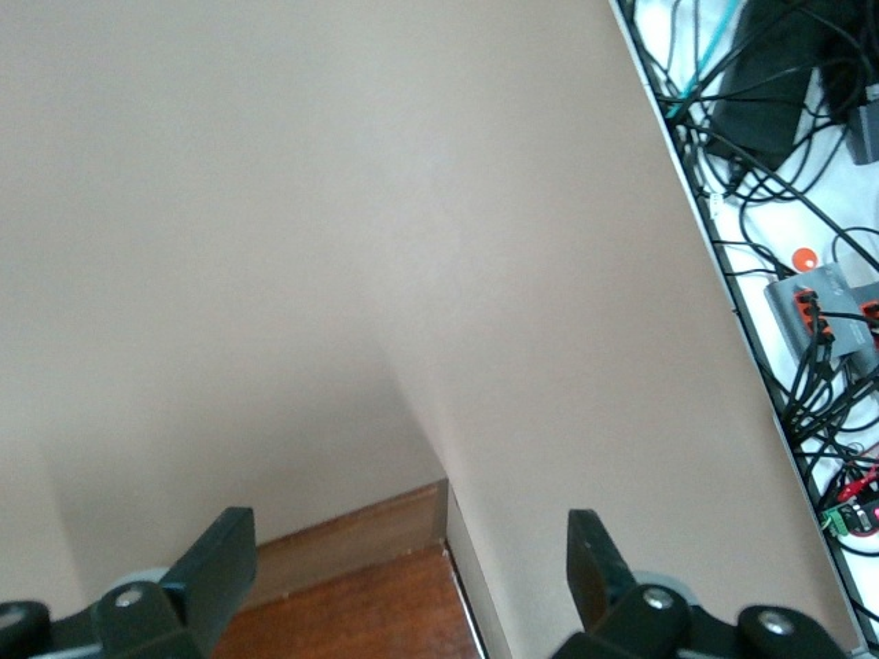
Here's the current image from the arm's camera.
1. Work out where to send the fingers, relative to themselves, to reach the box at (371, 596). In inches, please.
Head 1.5 inches left, 5.0 inches down and 6.9 inches forward.
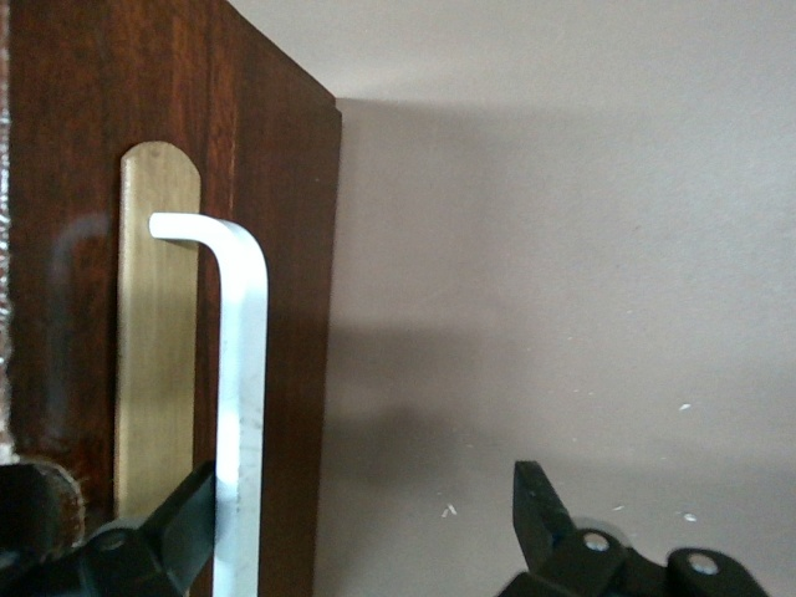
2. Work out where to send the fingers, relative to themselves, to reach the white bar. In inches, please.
Head 1.4 inches left, 1.5 inches up and 0.9 inches back.
